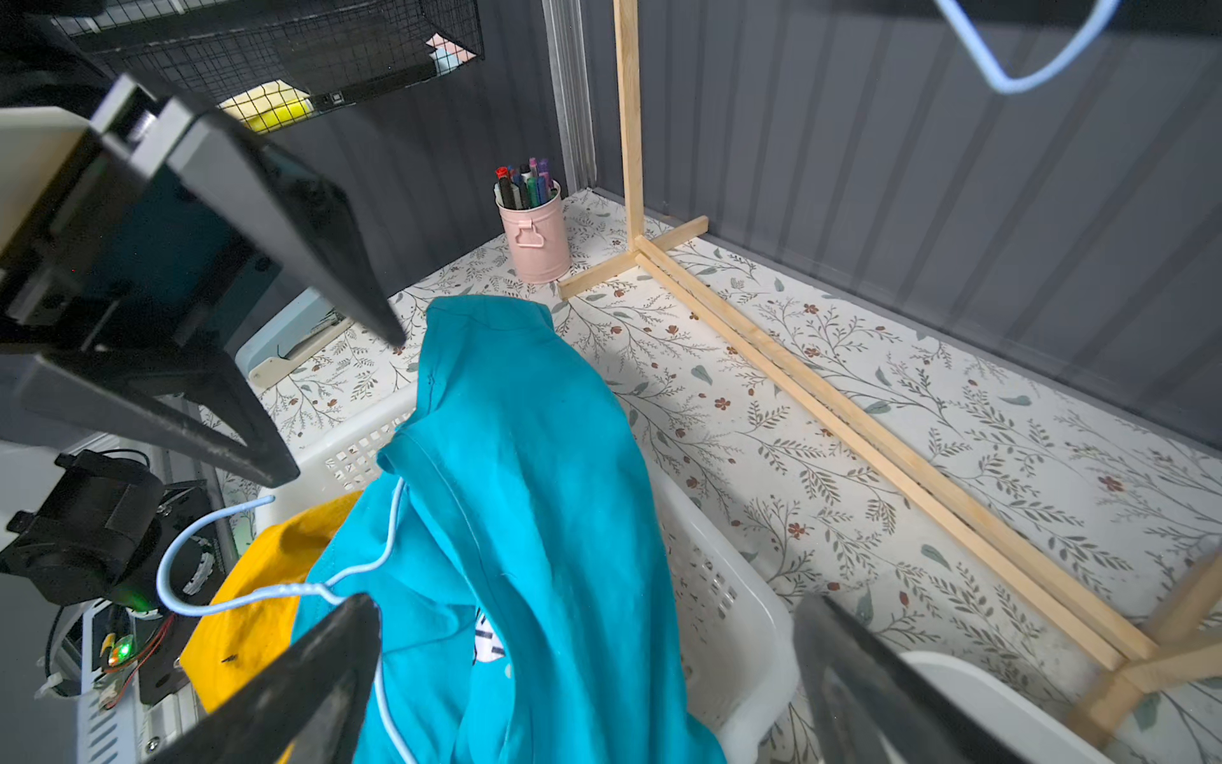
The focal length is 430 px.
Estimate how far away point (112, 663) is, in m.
0.36
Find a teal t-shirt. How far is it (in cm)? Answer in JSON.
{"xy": [528, 539], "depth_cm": 22.0}
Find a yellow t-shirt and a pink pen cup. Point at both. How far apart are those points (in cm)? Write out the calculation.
Yellow t-shirt: pixel (239, 640), depth ≈ 25.3 cm
Pink pen cup: pixel (536, 234), depth ≈ 59.8 cm
Offset across the image ≈ 35.5 cm
Depth offset = 59.8 − 25.3 = 34.5 cm
Total distance = √(offset across the image² + depth offset²) = √(35.5² + 34.5²) = 49.5 cm
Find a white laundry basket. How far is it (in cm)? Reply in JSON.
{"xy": [736, 624], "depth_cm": 27.5}
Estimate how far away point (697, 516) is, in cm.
29.0
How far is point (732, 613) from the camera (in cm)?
27.7
